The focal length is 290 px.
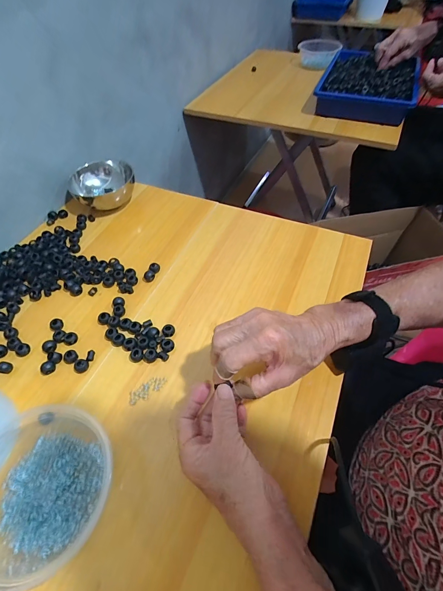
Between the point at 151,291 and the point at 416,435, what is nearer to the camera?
the point at 416,435

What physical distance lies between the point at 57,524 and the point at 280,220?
1.723 feet

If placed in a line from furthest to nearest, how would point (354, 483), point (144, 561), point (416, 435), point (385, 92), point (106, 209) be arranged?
point (385, 92) > point (106, 209) > point (354, 483) > point (416, 435) > point (144, 561)

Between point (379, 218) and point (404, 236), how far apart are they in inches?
6.10

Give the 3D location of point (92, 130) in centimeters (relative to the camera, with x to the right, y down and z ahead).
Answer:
(-28.2, -36.2, 64.3)

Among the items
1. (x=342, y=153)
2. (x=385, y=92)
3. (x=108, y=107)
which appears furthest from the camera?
(x=342, y=153)

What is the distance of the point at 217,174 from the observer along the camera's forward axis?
1.59m

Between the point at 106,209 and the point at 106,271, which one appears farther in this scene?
the point at 106,209

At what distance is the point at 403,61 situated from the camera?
817 millimetres

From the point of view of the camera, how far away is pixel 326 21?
1470 mm

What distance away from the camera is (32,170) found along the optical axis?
52.8cm

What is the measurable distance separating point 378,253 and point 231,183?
37.00 inches

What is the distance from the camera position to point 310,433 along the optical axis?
0.34 metres

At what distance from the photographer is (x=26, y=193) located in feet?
1.72

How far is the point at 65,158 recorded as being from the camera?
23.31 inches

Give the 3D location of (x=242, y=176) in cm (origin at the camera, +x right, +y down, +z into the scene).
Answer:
(11.6, -65.5, 162.0)

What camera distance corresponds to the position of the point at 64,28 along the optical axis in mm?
499

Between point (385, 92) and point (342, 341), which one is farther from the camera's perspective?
point (385, 92)

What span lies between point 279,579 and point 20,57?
0.72 meters

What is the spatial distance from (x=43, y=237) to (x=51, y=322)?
0.656 ft

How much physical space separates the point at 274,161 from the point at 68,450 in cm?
154.9

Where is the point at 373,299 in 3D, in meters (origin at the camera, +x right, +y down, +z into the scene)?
(0.167, 0.004, 0.323)

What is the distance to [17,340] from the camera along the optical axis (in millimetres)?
412
